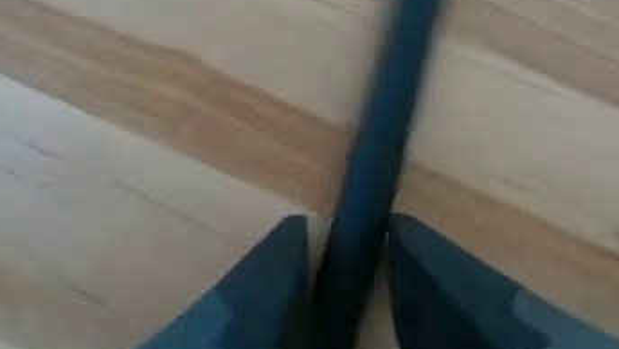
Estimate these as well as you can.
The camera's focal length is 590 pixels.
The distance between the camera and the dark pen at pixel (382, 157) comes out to 109 millimeters.
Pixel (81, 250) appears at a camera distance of 106 millimeters.
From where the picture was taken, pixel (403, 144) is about 111 millimeters away.
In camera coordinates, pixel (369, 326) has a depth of 108 millimeters.
